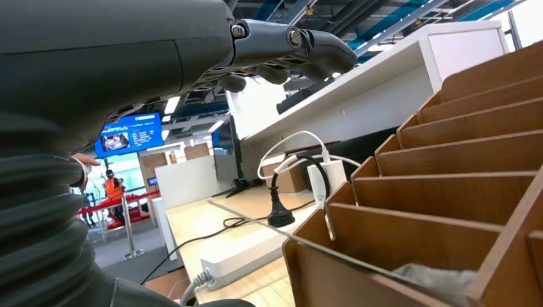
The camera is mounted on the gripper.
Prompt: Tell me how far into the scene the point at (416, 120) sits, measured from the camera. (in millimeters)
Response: I'd estimate 196 mm.

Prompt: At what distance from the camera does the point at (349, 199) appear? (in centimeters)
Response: 17.1 cm, roughly.

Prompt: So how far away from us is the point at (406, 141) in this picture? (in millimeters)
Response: Looks like 184 mm.

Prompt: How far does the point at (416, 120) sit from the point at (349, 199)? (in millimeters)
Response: Close to 80 mm.

